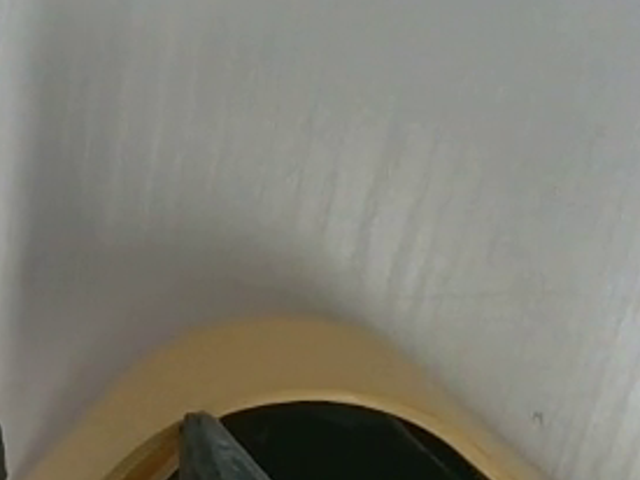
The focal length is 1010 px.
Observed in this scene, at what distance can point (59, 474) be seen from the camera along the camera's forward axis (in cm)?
17.6

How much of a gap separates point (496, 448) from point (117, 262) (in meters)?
0.082

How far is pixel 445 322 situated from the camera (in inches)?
7.80

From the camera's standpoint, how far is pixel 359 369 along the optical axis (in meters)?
0.178

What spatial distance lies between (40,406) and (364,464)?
0.063 m

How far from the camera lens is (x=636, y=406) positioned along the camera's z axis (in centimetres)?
21.2

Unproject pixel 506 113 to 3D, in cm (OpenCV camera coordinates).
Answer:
(3.1, -2.2, 18.9)

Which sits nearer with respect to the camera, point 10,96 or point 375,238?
point 10,96

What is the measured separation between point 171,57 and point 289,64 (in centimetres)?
2.1

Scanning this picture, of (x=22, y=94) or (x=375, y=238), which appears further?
(x=375, y=238)

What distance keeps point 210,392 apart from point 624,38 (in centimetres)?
9.4

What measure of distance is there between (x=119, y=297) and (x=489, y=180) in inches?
2.75

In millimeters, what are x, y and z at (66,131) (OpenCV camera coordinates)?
(-44, -19, 173)

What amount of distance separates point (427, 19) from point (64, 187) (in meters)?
0.069

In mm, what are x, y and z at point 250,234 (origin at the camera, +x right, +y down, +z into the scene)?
(-13, -1, 185)

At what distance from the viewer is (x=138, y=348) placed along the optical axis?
0.612ft

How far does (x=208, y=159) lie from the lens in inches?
7.08

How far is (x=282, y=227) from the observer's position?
0.610 ft

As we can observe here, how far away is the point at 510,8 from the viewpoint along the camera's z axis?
184 mm

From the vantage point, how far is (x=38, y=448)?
0.188 metres
